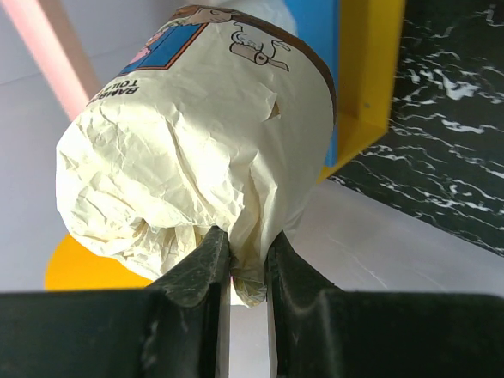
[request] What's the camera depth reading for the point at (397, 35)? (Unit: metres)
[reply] 0.452m.
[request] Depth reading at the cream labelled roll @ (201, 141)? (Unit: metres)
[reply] 0.110m.
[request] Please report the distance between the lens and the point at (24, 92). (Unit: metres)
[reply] 0.481m.
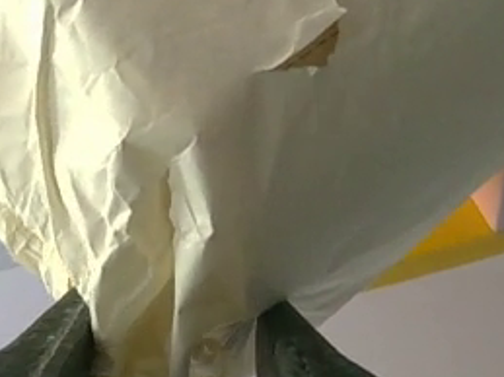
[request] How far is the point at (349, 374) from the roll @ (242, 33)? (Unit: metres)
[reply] 0.050m.
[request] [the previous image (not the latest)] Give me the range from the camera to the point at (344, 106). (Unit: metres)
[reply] 0.592m.
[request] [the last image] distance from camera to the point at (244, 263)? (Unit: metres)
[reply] 0.117m.
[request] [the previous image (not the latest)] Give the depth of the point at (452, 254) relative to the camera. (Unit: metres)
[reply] 0.570m.
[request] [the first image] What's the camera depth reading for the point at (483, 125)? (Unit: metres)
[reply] 0.434m.
